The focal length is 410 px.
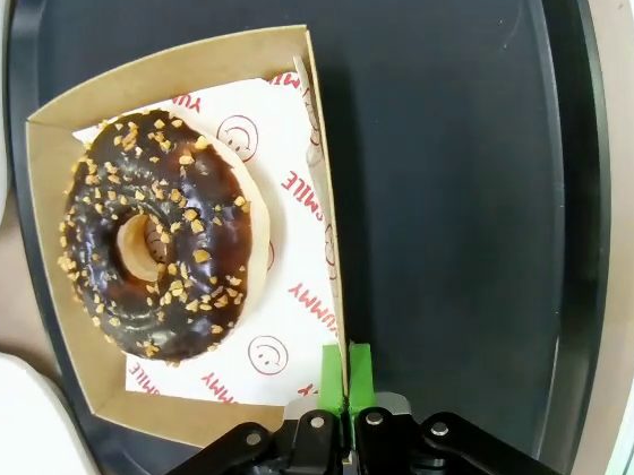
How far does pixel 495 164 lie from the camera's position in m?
0.134

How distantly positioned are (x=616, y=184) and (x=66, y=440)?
31.2 cm

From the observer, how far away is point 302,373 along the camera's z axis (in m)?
0.153

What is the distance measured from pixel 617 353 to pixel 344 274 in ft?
0.391

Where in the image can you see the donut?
(156,232)

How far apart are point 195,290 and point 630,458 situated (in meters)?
0.223

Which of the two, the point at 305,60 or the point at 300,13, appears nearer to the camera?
the point at 305,60

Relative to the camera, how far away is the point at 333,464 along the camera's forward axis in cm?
8.4

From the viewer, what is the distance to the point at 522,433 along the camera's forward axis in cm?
14.9

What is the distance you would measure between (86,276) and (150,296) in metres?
0.029

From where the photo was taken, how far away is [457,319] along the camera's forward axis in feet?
0.485

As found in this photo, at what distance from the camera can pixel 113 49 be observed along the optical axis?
0.162 metres

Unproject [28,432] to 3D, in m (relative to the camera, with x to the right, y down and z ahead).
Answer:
(-0.224, 0.150, 0.236)

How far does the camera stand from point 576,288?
0.426 ft

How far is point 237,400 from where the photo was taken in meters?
0.165

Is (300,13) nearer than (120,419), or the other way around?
(300,13)

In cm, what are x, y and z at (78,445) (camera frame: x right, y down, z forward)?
(-14.7, 12.7, 20.0)

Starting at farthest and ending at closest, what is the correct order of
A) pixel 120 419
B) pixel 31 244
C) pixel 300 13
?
pixel 31 244, pixel 120 419, pixel 300 13

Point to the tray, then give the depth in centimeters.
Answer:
[463,141], 13.5 centimeters
